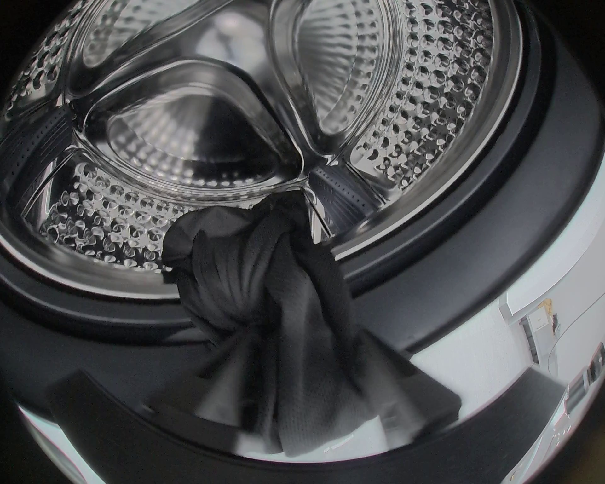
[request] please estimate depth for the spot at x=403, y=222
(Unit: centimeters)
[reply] 10.3
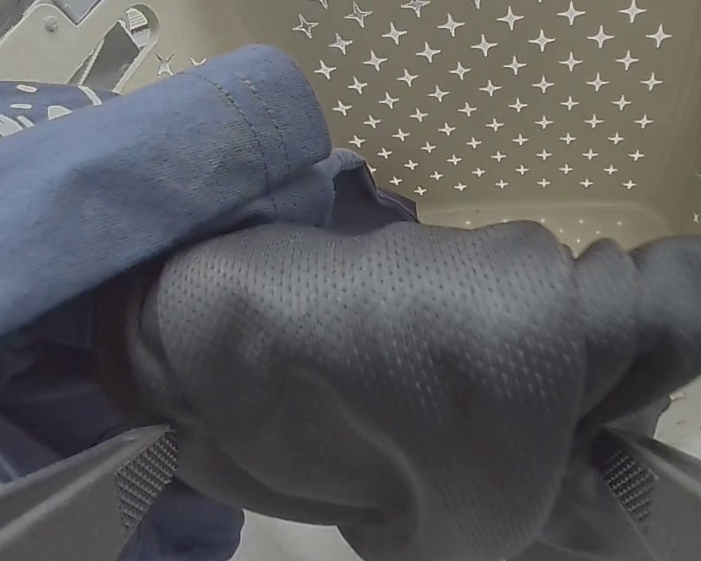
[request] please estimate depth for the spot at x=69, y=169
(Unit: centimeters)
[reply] 7.4
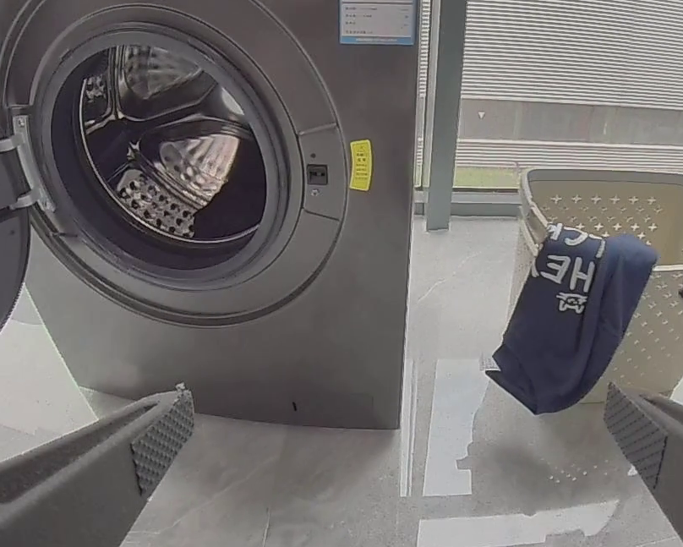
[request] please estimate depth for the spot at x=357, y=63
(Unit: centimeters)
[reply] 36.6
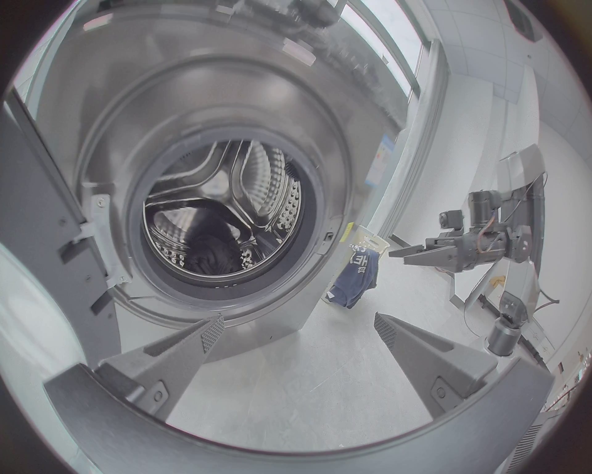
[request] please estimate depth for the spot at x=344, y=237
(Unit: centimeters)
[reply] 38.0
